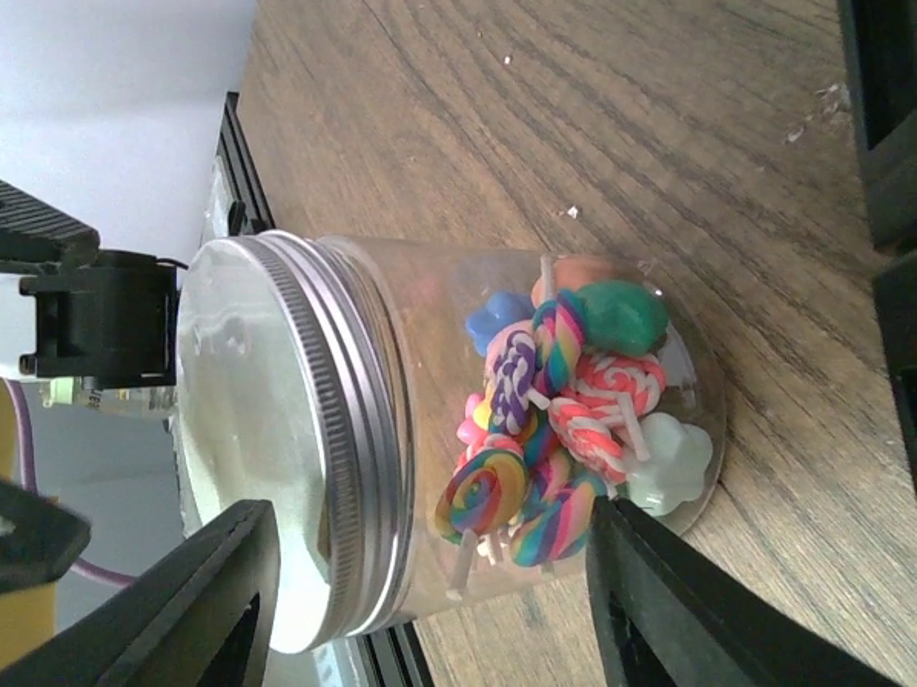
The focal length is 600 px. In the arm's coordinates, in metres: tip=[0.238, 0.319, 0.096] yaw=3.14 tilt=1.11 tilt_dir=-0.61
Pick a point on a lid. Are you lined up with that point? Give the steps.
Lid: pixel (288, 424)
Going straight down, the gripper lands at: (694, 493)
Offset right in the picture ≈ -0.016 m
Offset up in the picture ≈ 0.017 m
Picture right, in the arm's axes = (cos(yaw), sin(yaw)) = (cos(3.14), sin(3.14)) = (-1.000, 0.002)
Picture up, in the arm's axes = (-sin(yaw), cos(yaw)) = (-0.002, -1.000)
Move = offset right · picture right + offset up · picture up = -0.016 · (-1.000, 0.002) + 0.017 · (-0.002, -1.000) = (0.016, -0.017) m
Target = tip + move = (0.238, 0.319) + (0.016, -0.017) = (0.254, 0.302) m
Length of the move = √(0.016² + (-0.017)²) = 0.023 m
Lined up (within 0.02 m)? 0.023 ≥ 0.02, so no
